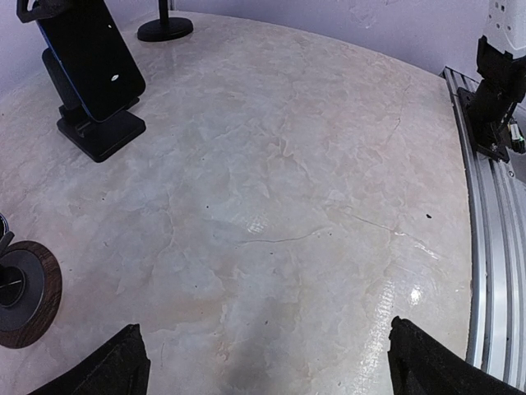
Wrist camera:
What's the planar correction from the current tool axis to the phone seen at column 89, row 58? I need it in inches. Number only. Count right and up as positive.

[-6.4, 4.3]

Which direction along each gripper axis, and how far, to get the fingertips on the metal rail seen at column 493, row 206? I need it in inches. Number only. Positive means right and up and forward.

[10.4, -1.5, 6.6]

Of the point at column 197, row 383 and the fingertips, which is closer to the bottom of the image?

the point at column 197, row 383

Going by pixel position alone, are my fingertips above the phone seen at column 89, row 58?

no

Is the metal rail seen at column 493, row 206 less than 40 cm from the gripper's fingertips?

yes

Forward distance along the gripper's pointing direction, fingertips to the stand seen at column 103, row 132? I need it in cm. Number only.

22.0

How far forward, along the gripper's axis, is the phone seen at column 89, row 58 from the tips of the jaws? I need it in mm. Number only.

189

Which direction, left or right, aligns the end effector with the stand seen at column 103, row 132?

left

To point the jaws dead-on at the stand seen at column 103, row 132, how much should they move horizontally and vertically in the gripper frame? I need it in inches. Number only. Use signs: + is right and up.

[-6.9, 1.1]

